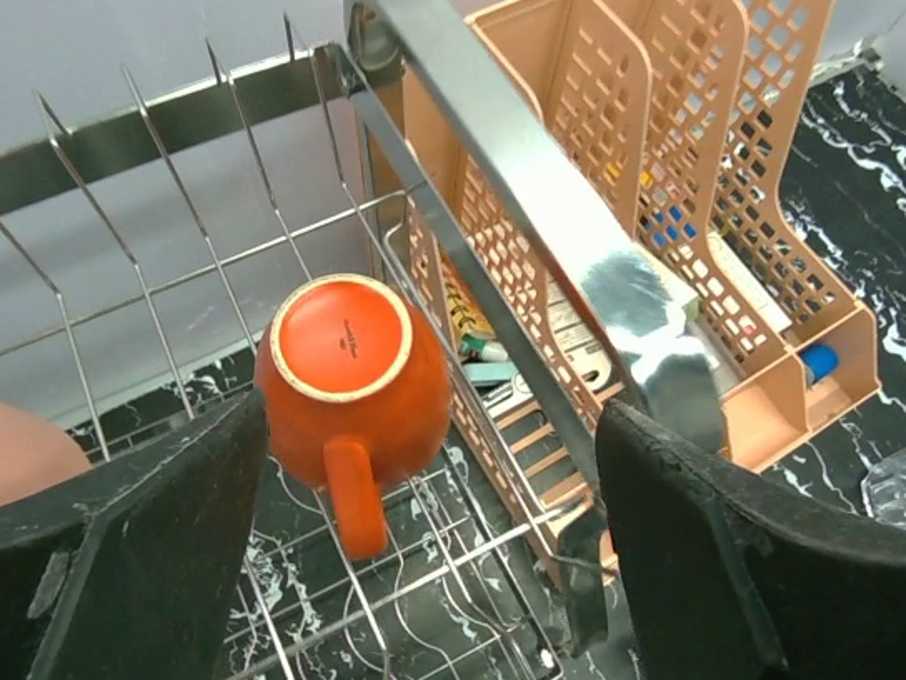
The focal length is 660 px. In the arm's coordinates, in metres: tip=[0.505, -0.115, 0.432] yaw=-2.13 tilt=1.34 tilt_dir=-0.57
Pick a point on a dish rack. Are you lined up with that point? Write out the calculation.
Dish rack: at (438, 622)
Where the gripper would land if it went straight down: (420, 474)
Error right in the picture: about 0.025 m
Error up in the picture: about -0.025 m
Picture right, in the arm's axes = (cos(yaw), sin(yaw)) = (cos(-2.13), sin(-2.13)) = (-0.531, -0.848)
Picture up, in the arm's axes = (-sin(yaw), cos(yaw)) = (0.848, -0.531)
Move = error right * picture right + error up * picture up = 0.025 * (-0.531, -0.848) + (-0.025) * (0.848, -0.531) = (-0.034, -0.008) m
New position = tip + move = (0.505, -0.115) + (-0.034, -0.008) = (0.471, -0.123) m
Length of the move = sqrt((-0.034)^2 + (-0.008)^2) = 0.035 m
Lined up (within 0.02 m)? 0.035 >= 0.02, so no
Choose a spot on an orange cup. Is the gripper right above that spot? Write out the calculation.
Orange cup: at (353, 380)
Where the gripper would land if it went straight down: (420, 474)
Error right in the picture: about -0.019 m
Error up in the picture: about 0.017 m
Picture right, in the arm's axes = (cos(yaw), sin(yaw)) = (cos(-2.13), sin(-2.13)) = (-0.531, -0.848)
Picture up, in the arm's axes = (-sin(yaw), cos(yaw)) = (0.848, -0.531)
Move = error right * picture right + error up * picture up = -0.019 * (-0.531, -0.848) + 0.017 * (0.848, -0.531) = (0.025, 0.007) m
New position = tip + move = (0.505, -0.115) + (0.025, 0.007) = (0.530, -0.108) m
Length of the move = sqrt(0.025^2 + 0.007^2) = 0.026 m
Lined up (within 0.02 m)? 0.026 >= 0.02, so no
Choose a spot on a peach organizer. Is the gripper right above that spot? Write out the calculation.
Peach organizer: at (665, 60)
Where the gripper would land if it went straight down: (420, 474)
Error right in the picture: about 0.181 m
Error up in the picture: about 0.349 m
Picture right, in the arm's axes = (cos(yaw), sin(yaw)) = (cos(-2.13), sin(-2.13)) = (-0.531, -0.848)
Picture up, in the arm's axes = (-sin(yaw), cos(yaw)) = (0.848, -0.531)
Move = error right * picture right + error up * picture up = 0.181 * (-0.531, -0.848) + 0.349 * (0.848, -0.531) = (0.200, -0.339) m
New position = tip + move = (0.505, -0.115) + (0.200, -0.339) = (0.705, -0.454) m
Length of the move = sqrt(0.200^2 + (-0.339)^2) = 0.394 m
Lined up (within 0.02 m)? 0.394 >= 0.02, so no
